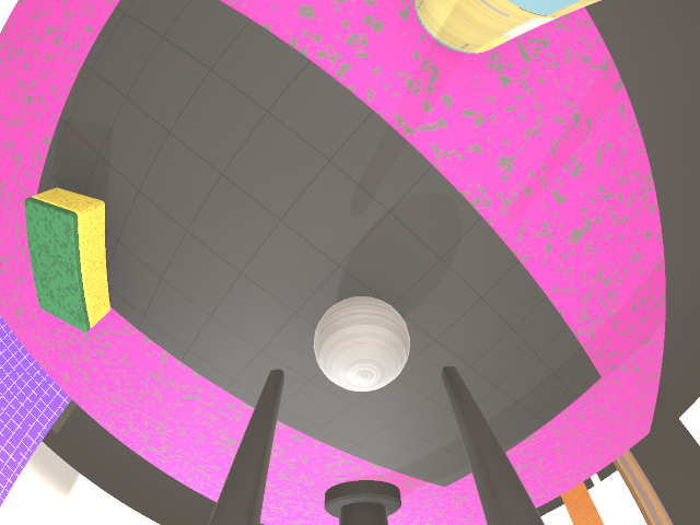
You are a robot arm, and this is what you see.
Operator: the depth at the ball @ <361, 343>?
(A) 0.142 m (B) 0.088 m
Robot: A
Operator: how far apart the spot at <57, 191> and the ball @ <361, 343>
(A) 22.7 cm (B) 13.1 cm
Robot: A
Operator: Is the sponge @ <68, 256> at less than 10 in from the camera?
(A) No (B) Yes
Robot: B
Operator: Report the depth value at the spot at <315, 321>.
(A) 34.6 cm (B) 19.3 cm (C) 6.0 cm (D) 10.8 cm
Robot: B
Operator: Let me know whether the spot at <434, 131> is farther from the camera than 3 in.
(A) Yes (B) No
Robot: A
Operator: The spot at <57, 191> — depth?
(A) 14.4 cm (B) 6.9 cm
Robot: A
